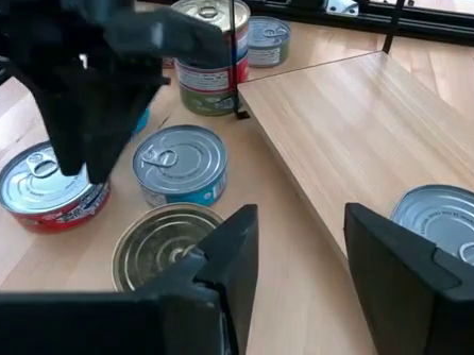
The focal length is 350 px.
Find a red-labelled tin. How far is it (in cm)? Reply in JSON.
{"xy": [53, 201], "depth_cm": 28.2}
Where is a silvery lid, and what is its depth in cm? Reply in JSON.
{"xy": [34, 189], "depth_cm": 29.1}
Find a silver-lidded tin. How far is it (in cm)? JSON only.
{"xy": [442, 212], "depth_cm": 22.7}
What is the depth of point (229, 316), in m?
0.07
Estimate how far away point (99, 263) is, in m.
0.28
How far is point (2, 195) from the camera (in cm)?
28.6
